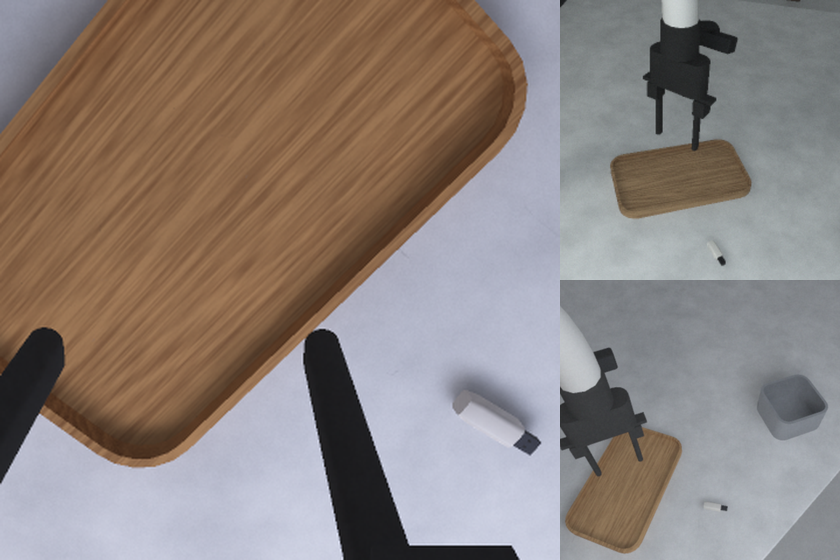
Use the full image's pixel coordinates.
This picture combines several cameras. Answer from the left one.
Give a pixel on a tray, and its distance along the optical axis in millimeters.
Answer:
(220, 156), 236 millimeters

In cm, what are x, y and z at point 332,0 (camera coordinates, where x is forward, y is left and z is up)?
(21.9, -1.9, 10.2)

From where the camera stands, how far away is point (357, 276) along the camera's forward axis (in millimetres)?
249

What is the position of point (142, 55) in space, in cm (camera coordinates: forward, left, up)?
(22.0, 5.1, 8.4)

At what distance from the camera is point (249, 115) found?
23.1 centimetres

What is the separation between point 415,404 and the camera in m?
0.289

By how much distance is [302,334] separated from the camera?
25.6 cm

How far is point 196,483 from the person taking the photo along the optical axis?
29.6 cm

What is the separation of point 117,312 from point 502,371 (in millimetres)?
174

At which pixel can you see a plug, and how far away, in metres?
(494, 422), 0.282 metres

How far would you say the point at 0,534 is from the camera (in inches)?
11.75

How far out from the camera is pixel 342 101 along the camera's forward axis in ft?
0.763

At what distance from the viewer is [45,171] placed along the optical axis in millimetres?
233
